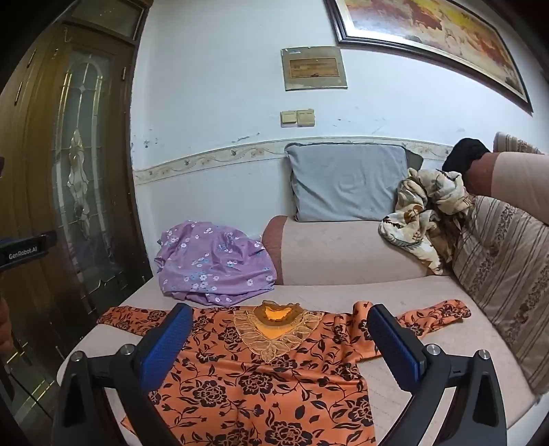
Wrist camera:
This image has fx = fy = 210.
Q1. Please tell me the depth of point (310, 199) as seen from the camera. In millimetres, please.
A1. Depth: 928mm.

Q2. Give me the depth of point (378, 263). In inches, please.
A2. 30.5in.

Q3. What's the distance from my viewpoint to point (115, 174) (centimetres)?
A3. I'd say 94.5cm.

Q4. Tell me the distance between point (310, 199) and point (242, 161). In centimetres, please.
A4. Straight line: 43.0cm.

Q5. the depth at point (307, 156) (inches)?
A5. Roughly 36.0in.

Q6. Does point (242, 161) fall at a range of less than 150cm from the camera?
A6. yes

